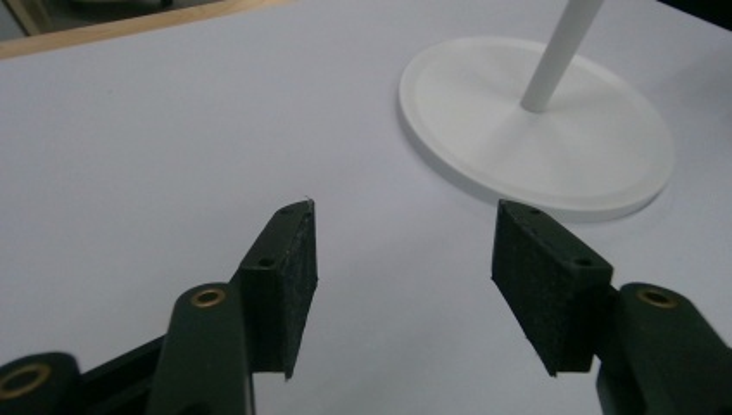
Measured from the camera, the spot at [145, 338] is 0.170 m away.
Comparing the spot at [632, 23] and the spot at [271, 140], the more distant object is the spot at [632, 23].
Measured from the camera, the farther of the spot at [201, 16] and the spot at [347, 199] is the spot at [201, 16].
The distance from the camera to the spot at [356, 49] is 0.340 m.
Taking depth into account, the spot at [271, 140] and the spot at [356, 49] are 0.140 m apart.
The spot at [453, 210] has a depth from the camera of 0.231 m.
